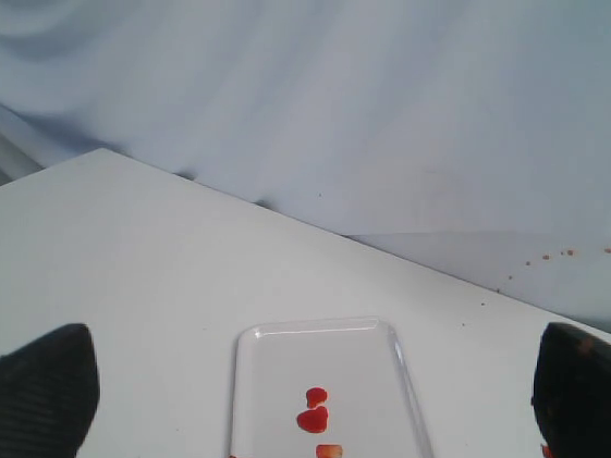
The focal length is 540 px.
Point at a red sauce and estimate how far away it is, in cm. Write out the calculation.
Location: (313, 419)
Edge pixels: (296, 419), (327, 419)
Apparent span = 327 - 296 = 31 px
Actual span ~ 3.1 cm
Depth = focal length * actual span / apparent span = 540 * 3.1 / 31 = 54.0 cm
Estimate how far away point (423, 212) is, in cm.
74.0
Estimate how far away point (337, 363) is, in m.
0.620
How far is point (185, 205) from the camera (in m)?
0.942
